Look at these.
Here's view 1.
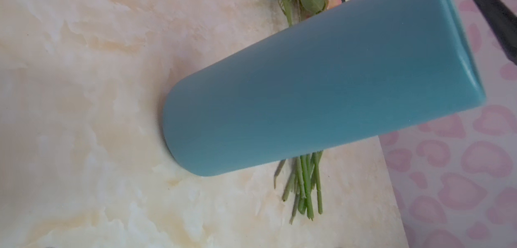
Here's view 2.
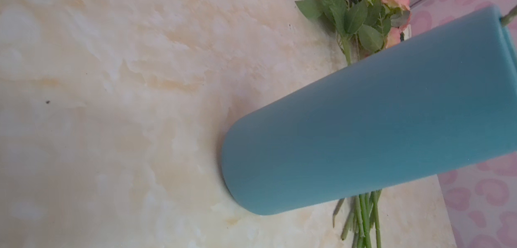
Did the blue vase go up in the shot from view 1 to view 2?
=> No
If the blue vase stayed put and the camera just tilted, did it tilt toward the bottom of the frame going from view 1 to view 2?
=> No
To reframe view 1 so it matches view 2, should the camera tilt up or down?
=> Up
